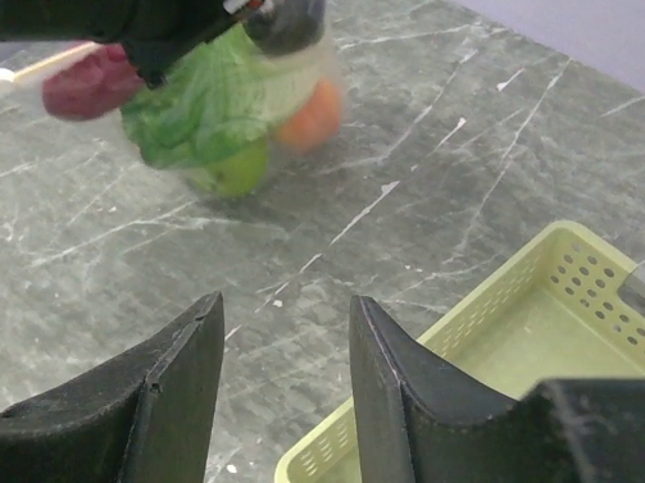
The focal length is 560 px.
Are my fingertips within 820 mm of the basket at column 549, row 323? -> yes
